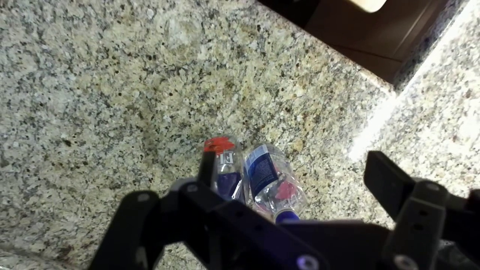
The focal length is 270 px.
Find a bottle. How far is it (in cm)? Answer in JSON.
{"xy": [279, 197], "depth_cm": 35.0}
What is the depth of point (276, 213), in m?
0.338
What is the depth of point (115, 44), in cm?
38.6
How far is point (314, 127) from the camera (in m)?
0.467
